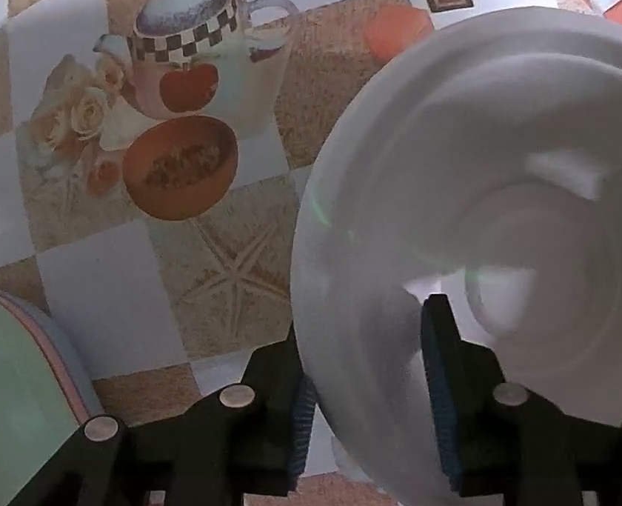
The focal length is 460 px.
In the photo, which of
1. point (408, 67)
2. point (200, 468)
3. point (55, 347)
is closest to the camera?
point (200, 468)

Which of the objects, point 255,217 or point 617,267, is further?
point 255,217

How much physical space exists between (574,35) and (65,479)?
138 mm

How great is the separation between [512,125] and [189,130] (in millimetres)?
116

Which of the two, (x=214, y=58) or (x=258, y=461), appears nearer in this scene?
(x=258, y=461)

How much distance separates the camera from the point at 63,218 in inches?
6.88

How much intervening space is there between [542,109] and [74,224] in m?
0.177

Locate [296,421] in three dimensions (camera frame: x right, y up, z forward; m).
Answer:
(-0.003, -0.032, 0.084)

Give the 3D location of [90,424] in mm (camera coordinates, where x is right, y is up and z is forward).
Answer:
(-42, -33, 75)

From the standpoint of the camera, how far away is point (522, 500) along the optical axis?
0.054 metres

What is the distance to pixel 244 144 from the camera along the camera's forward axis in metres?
0.165

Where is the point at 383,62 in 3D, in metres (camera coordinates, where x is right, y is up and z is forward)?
(0.026, 0.071, 0.158)

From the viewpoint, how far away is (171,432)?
0.081 meters

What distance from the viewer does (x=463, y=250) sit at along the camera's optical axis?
0.431ft

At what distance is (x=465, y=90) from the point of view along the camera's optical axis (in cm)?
9.8

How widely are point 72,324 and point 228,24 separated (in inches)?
5.54

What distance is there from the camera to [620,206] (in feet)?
0.386

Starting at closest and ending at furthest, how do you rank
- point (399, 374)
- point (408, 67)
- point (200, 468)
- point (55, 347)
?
point (200, 468) → point (408, 67) → point (399, 374) → point (55, 347)

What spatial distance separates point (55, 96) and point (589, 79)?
20.1cm

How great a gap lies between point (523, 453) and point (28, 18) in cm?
24.6

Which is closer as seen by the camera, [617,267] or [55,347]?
[617,267]

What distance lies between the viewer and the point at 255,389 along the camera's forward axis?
88mm

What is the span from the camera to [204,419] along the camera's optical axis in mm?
77
